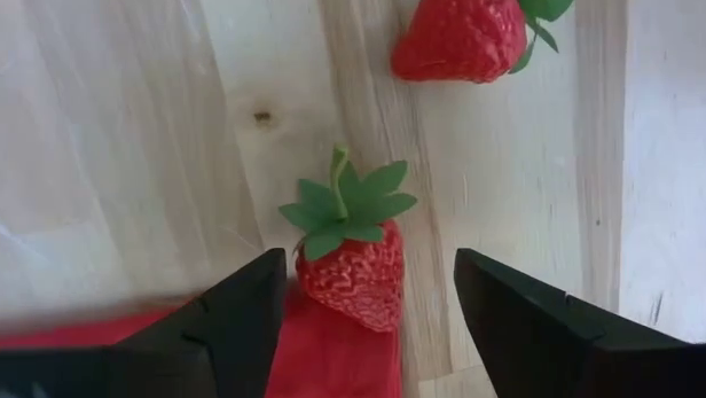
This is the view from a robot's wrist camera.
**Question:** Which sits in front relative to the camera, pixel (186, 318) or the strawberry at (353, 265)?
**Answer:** pixel (186, 318)

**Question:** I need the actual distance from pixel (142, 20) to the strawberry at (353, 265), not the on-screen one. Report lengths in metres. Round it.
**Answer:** around 0.09 m

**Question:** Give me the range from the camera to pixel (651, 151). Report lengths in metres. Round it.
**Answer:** around 0.14 m

